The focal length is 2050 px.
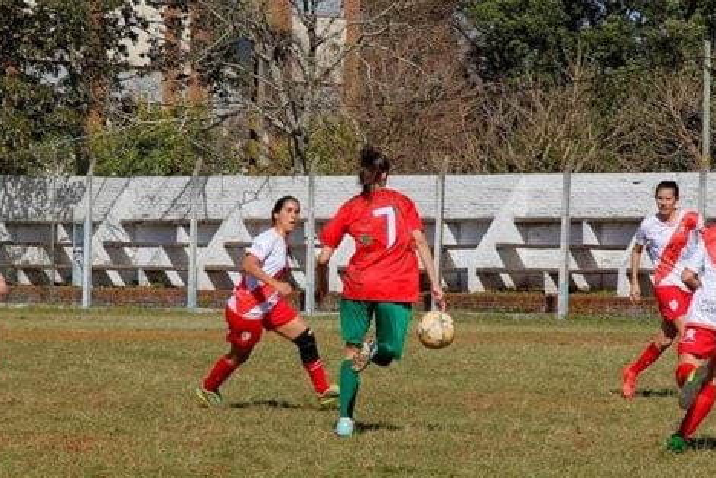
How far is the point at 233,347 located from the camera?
1587 cm

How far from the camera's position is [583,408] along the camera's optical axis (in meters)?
15.9

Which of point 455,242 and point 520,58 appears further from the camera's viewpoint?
point 520,58

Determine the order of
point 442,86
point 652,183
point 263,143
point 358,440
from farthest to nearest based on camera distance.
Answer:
point 442,86
point 263,143
point 652,183
point 358,440

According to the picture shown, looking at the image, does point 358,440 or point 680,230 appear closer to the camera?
point 358,440

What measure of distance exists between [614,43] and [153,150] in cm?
2046

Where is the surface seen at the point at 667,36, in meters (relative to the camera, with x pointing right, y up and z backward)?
(9.65, 6.31, -63.76)

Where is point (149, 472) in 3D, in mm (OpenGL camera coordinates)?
(-1187, -1326, -11714)

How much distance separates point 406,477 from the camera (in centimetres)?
1150

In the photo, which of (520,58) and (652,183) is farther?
(520,58)

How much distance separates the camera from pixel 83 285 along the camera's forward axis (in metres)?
38.2

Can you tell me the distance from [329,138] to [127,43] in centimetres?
710

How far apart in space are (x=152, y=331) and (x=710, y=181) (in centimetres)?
997

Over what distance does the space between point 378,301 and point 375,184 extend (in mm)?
777

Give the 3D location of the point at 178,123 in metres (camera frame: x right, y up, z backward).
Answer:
(-3.85, 2.47, -43.93)

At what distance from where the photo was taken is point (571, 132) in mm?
48568

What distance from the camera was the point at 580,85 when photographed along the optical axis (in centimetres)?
5409

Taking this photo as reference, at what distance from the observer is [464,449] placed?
13.0 meters

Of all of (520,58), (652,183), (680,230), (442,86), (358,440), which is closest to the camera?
(358,440)

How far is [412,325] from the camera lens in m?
30.4

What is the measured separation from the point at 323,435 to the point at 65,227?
92.5ft

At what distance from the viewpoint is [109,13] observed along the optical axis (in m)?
43.3

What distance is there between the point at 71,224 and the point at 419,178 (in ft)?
27.1
